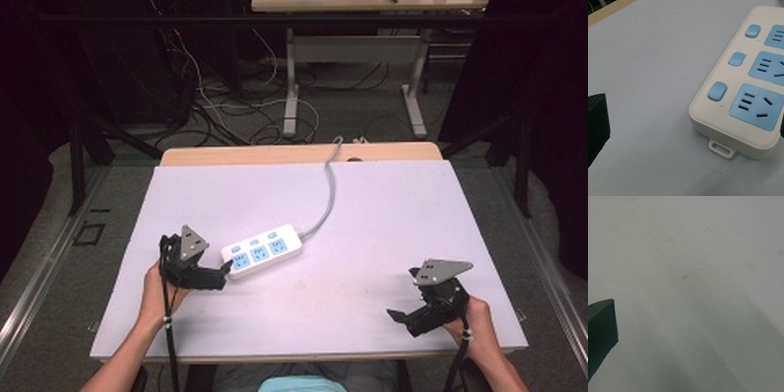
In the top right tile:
Looking at this photo, would you say the switch at pixel (717, 90) is nearer to the camera than the surface at (772, 33)?
A. Yes
B. No
=> A
Please determine how far apart the surface at (667, 22) and the surface at (638, 27) are.
A. 0.9 cm
B. 1.6 cm
C. 2.8 cm
D. 5.1 cm
=> D
How far is the surface at (677, 38) from the strip at pixel (754, 77)?
A. 46.8 cm
B. 7.6 cm
C. 14.0 cm
D. 25.6 cm
=> C
The surface at (677, 38) nearer to the lens than the strip at pixel (754, 77)?
A. No
B. Yes
=> A
Need the closer of the surface at (667, 22) and the surface at (764, 40) to the camera.
A. the surface at (667, 22)
B. the surface at (764, 40)
=> B
What's the distance from my viewpoint to the surface at (638, 27)?
A. 59.9 cm
B. 28.9 cm
C. 124.2 cm
=> B
Which sits further from the lens, the surface at (626, 155) or the surface at (742, 117)?
A. the surface at (742, 117)
B. the surface at (626, 155)
=> B
How distant is the switch at pixel (717, 90) from the surface at (764, 40)?
A. 7.7 cm
B. 3.1 cm
C. 4.9 cm
D. 12.0 cm
=> A
